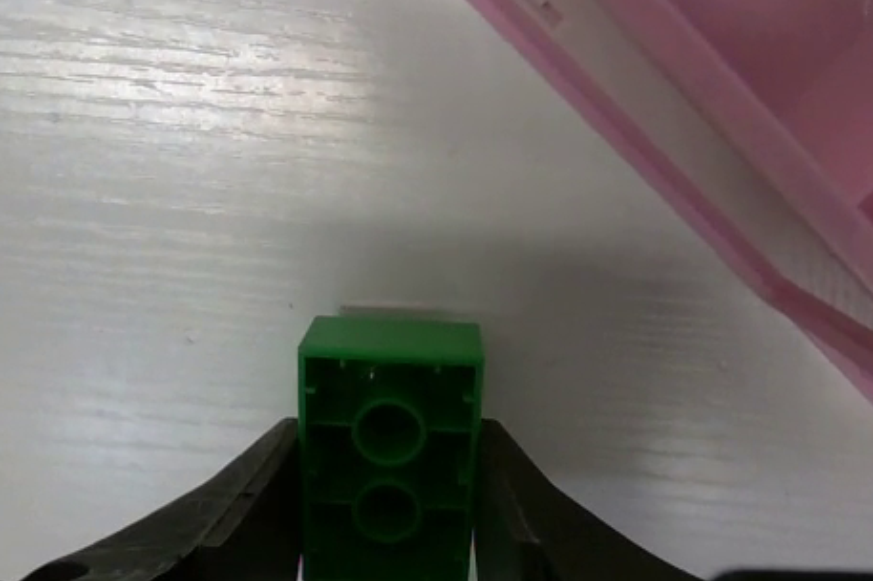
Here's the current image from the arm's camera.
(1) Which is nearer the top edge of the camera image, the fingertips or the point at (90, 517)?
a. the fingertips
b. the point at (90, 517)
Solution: a
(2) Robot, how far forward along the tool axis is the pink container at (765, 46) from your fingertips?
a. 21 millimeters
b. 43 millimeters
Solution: b
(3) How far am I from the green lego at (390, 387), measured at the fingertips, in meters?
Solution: 0.022 meters
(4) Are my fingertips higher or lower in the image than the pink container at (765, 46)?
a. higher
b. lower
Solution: b
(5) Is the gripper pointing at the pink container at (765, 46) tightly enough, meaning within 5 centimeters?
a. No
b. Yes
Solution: a
